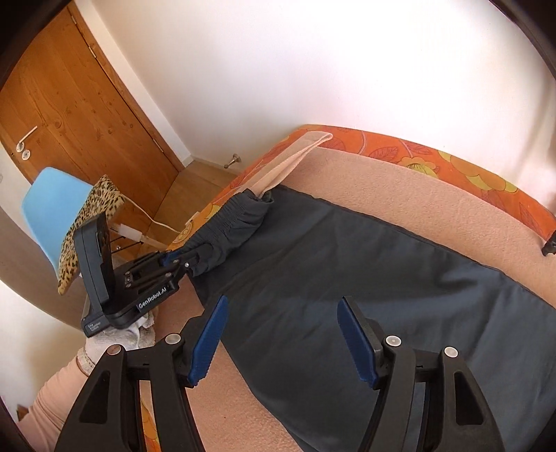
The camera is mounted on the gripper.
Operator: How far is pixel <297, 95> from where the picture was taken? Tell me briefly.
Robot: From where the picture was taken, pixel <297, 95> is about 39.9 cm away.
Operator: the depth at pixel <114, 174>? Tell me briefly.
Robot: The distance from the camera to pixel <114, 174> is 93.1 cm.
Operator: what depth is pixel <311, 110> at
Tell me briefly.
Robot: The depth of pixel <311, 110> is 41.5 cm.
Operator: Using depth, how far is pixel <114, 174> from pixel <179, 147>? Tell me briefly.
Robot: Measured point to point, pixel <114, 174> and pixel <179, 147> are 54.8 cm apart.
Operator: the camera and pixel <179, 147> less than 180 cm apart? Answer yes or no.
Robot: Yes.
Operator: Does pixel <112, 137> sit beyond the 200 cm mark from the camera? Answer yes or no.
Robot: No.
